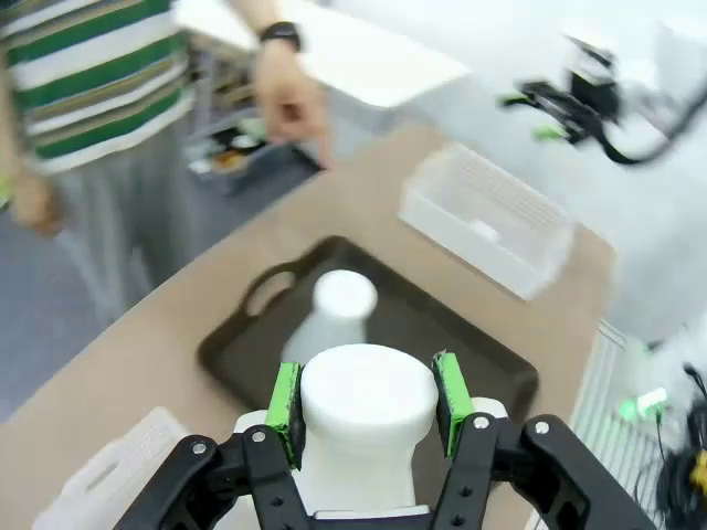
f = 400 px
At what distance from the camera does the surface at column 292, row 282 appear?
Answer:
Approx. 56.6 cm
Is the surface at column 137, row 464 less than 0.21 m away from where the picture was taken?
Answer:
No
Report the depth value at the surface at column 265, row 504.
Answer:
Approx. 7.8 cm
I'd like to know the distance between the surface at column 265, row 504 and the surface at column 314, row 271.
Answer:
Approx. 51.6 cm
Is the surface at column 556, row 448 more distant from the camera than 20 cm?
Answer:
No
